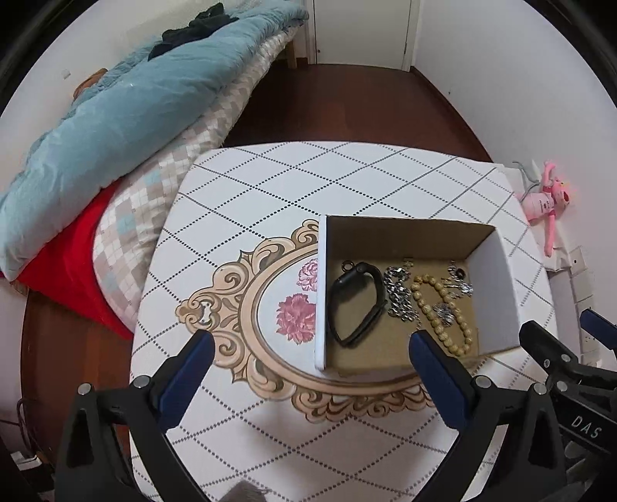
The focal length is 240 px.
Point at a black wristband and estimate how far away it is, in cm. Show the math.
Location: (350, 276)
Endpoints: (335, 340), (374, 265)
Size in the image = √((374 - 335)² + (340 - 265)²) = 85 px
Physical size ≈ 7.7 cm
Depth = focal length × physical size / size in the image = 240 × 7.7 / 85 = 21.7 cm
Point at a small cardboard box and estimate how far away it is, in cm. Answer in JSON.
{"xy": [380, 243], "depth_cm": 21.7}
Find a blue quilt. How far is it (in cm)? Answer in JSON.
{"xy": [159, 103], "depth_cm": 26.6}
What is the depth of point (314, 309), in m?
0.227
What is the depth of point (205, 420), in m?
0.179
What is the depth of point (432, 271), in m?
0.236
